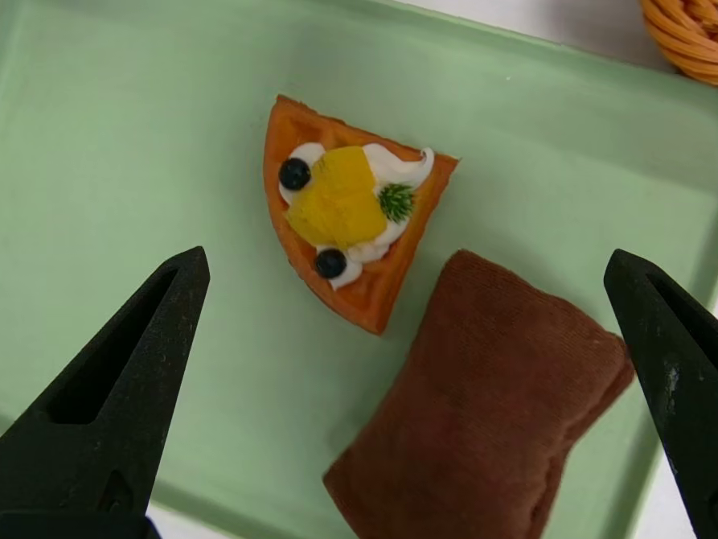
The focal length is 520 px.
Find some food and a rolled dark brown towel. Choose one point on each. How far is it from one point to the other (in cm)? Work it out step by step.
Food: at (356, 231), depth ≈ 20.5 cm
Rolled dark brown towel: at (485, 422), depth ≈ 18.6 cm
Difference across the image ≈ 8.4 cm
Depth difference = 20.5 - 18.6 = 1.9 cm
Distance = √(difference across the image² + depth difference²) = √(8.4² + 1.9²) = 8.6 cm
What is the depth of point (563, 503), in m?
0.24
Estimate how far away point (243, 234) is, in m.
0.27
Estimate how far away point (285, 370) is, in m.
0.26
